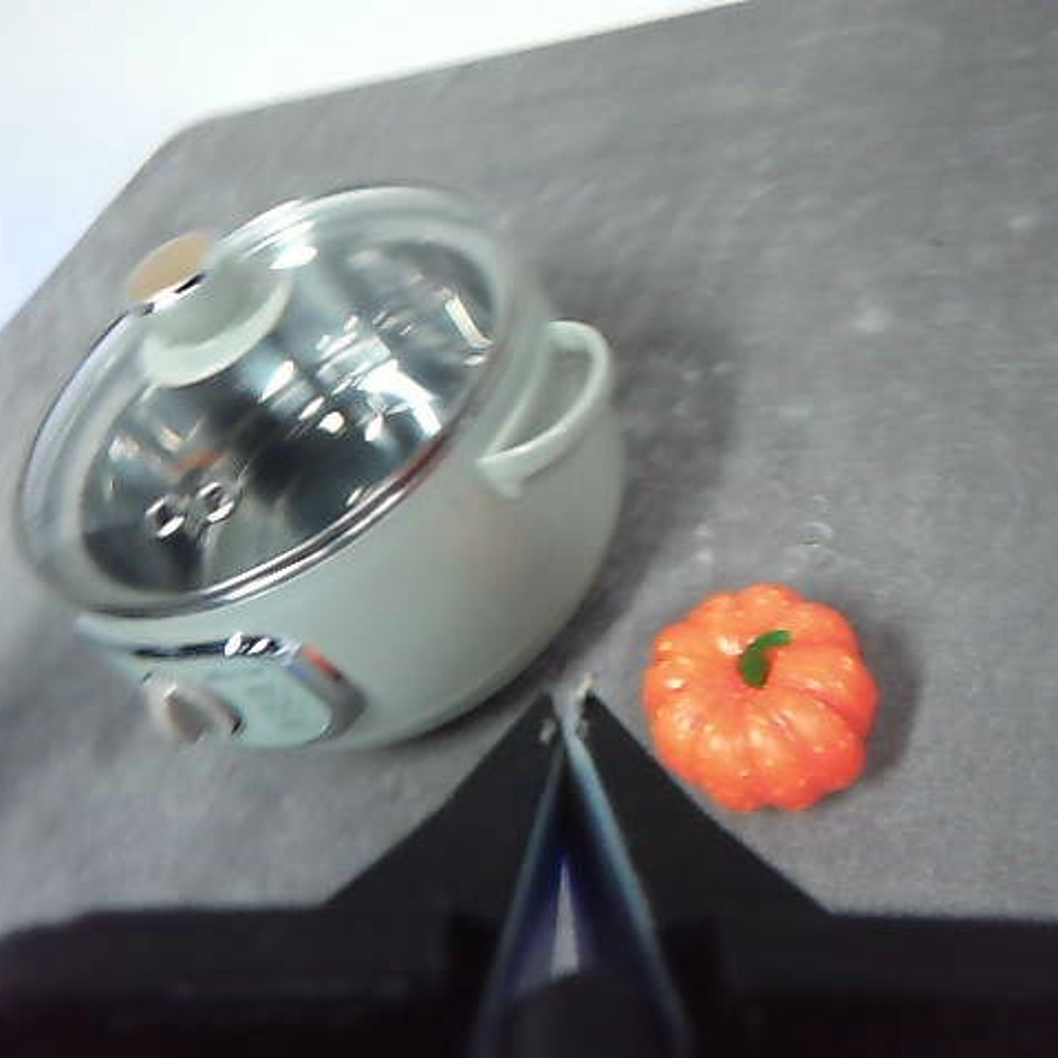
Q1. Splitting the picture with one vertical line so the orange pumpkin and the lid land on different sides, which side gets the lid: right or left?
A1. left

Q2. If a lid made to fit the pot @ (320, 490) were put over the orange pumpkin, would it be too small?
A2. no

Q3. After setting the jaws for the orange pumpkin and then reaching for the pot @ (320, 490), is the jaw gap too narrow or too wide?
A3. too narrow

Q4. Suppose the image is mirrored so that its top and bottom trade places. Is the orange pumpkin then on the left or right side?
A4. right

